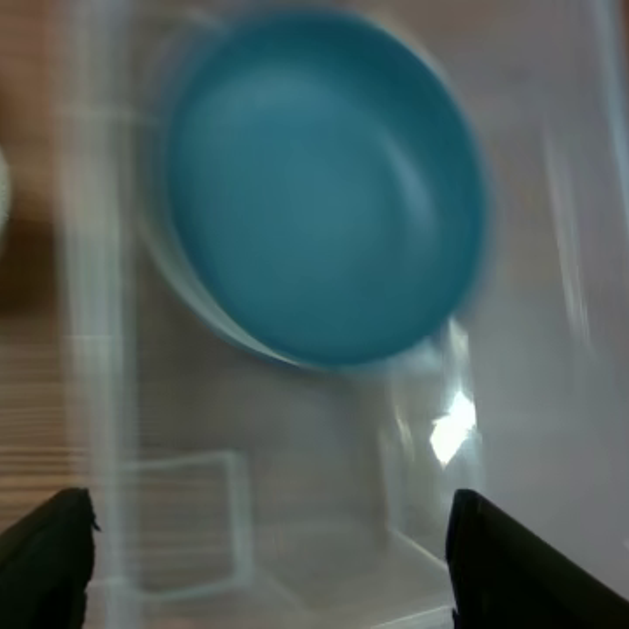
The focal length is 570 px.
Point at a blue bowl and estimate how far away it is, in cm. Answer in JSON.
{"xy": [320, 208], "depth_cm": 35.6}
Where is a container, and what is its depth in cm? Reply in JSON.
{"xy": [275, 472], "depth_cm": 34.6}
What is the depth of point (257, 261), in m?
0.341
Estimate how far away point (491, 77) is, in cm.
44.5
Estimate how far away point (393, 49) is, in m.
0.352
